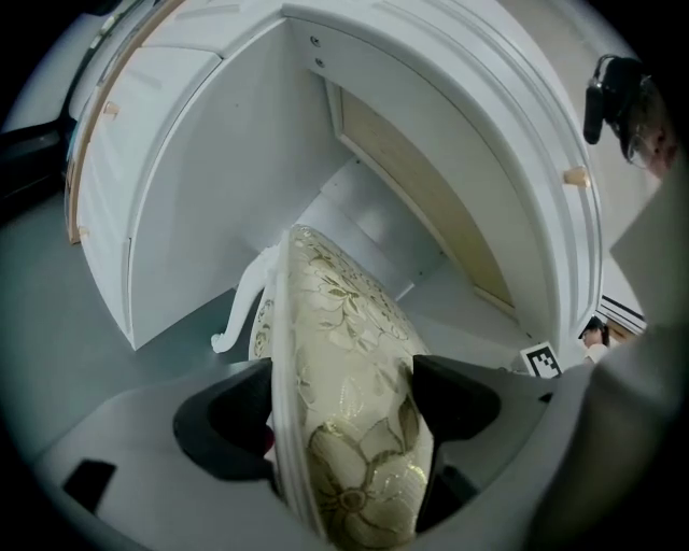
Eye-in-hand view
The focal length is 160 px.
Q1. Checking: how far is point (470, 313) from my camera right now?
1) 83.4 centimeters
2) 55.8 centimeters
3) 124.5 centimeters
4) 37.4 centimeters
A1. 4) 37.4 centimeters

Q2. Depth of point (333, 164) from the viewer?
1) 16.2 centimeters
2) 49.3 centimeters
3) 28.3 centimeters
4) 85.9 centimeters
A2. 2) 49.3 centimeters

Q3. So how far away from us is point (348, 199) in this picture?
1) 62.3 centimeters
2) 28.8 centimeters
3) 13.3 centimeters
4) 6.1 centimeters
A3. 1) 62.3 centimeters

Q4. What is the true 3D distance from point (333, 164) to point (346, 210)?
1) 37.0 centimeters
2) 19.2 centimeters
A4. 2) 19.2 centimeters

